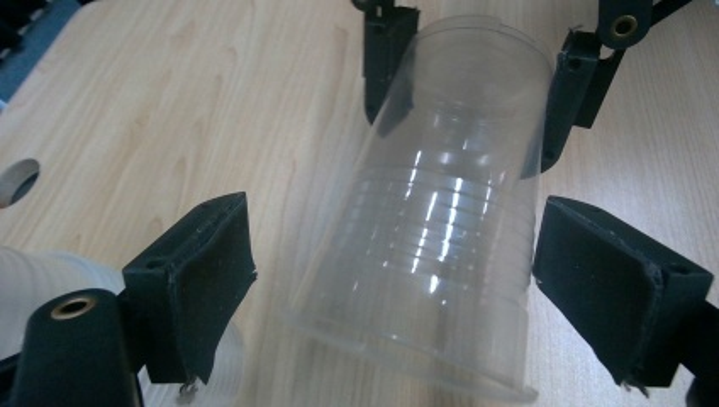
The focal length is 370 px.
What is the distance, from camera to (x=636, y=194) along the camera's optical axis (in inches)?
7.29

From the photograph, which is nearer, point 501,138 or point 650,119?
point 501,138

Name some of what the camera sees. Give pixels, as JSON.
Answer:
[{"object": "clear plastic cup", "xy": [441, 253]}]

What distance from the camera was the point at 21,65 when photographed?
5.431 feet

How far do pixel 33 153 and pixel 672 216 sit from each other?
472 millimetres

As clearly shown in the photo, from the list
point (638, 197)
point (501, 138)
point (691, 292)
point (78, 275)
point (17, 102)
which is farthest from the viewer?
point (17, 102)

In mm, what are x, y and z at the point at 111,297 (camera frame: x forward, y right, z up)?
(63, -43, -16)

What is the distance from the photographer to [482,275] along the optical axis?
9.9 centimetres

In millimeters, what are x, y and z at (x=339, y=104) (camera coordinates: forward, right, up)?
(263, -14, 71)

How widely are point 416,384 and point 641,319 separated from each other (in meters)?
0.12

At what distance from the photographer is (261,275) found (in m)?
0.21

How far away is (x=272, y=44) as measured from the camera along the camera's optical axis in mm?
314

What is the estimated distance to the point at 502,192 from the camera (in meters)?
0.10

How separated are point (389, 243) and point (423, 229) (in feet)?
0.03

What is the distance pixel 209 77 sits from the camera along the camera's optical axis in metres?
0.32

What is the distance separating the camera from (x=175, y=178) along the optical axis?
0.27 meters

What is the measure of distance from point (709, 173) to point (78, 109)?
0.47 metres

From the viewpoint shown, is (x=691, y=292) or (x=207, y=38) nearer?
(x=691, y=292)
